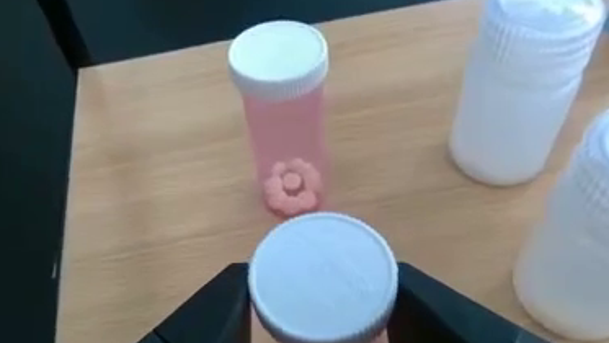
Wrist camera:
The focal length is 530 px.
* **sensor-to-white cap @ (322, 285) distance:** 90 mm
* **sensor-to-spot at (547, 97) distance:** 149 mm
* **farther of the spot at (7, 340) and the spot at (524, 273):** the spot at (7, 340)
* **distant one of the spot at (25, 40), the spot at (242, 173):** the spot at (25, 40)
* **depth reading for the spot at (356, 133):** 205 mm
* **distance camera to the spot at (229, 23):** 343 mm
